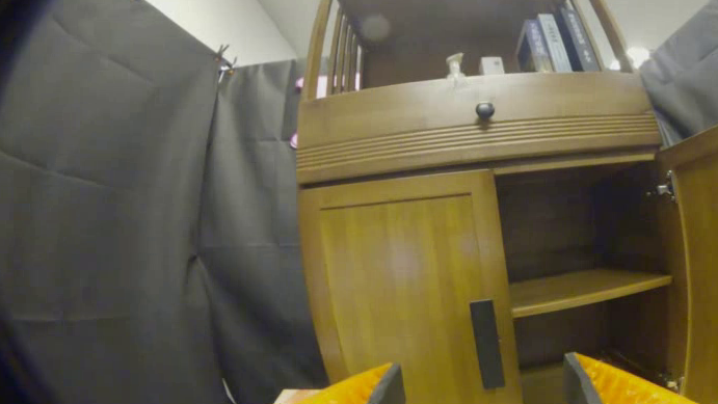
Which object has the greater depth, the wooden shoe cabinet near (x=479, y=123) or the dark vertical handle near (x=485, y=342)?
The wooden shoe cabinet.
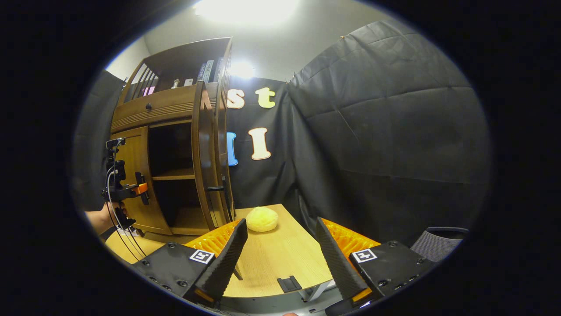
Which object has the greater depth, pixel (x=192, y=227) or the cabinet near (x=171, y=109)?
Pixel (x=192, y=227).
